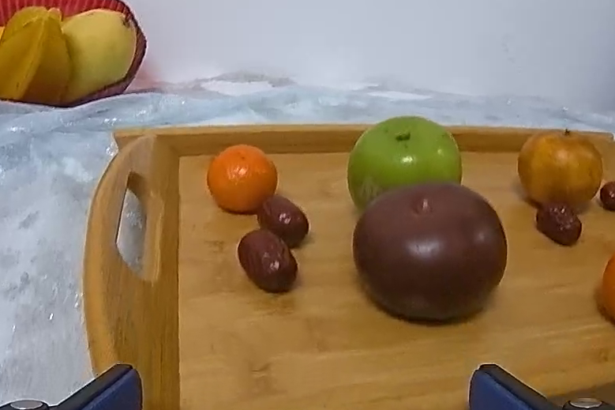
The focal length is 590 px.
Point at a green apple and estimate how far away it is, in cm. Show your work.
Location: (404, 162)
Edge pixels: (346, 174), (455, 141)
Span in the image = sqrt((455 - 346)**2 + (174 - 141)**2) = 114 px
Physical span ~ 5.8 cm
Depth = focal length * physical span / span in the image = 590 * 5.8 / 114 = 30.0 cm
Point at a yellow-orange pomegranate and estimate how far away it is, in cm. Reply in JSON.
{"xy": [560, 167], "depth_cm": 32.2}
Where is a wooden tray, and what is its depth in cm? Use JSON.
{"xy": [124, 332], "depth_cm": 19.6}
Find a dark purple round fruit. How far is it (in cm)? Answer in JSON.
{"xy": [429, 253], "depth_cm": 22.9}
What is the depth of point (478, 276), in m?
0.233
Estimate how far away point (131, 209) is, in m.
0.301
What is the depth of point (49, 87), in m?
0.466
